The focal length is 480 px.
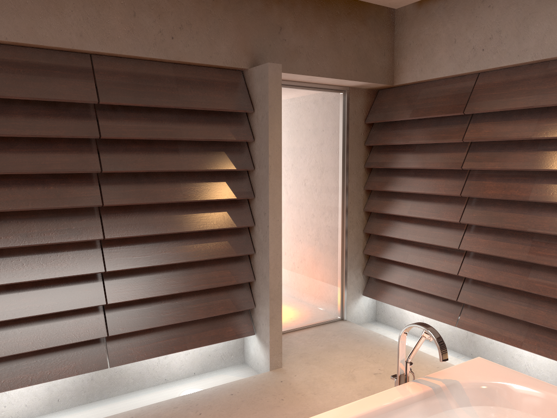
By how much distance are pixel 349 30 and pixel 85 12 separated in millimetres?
1906

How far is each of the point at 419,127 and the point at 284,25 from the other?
1.29 meters

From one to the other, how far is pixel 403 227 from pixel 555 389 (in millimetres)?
2089

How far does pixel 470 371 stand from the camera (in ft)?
6.70

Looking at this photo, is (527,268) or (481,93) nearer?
(527,268)

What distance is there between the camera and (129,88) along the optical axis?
2.78 metres

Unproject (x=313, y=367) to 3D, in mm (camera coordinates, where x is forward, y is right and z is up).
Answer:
(3268, 234, -1071)

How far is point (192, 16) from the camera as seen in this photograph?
2.97 m

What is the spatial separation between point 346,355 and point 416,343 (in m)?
1.57

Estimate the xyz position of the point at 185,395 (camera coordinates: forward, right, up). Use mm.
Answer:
(2872, -552, -1112)

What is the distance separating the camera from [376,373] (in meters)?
3.17

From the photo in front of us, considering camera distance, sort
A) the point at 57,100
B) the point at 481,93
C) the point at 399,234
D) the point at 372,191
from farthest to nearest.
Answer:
the point at 372,191
the point at 399,234
the point at 481,93
the point at 57,100

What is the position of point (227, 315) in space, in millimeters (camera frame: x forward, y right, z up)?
(3288, -347, -725)

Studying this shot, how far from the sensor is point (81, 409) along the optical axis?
286cm

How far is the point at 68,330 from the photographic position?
2.69 meters

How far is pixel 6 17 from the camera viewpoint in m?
2.45

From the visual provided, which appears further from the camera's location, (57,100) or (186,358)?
(186,358)

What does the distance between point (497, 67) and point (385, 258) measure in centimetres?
168

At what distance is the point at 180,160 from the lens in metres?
2.96

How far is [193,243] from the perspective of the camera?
10.1 feet

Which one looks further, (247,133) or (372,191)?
(372,191)

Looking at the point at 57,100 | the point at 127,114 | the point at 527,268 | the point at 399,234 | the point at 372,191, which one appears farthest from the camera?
the point at 372,191

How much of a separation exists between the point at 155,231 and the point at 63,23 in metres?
1.24
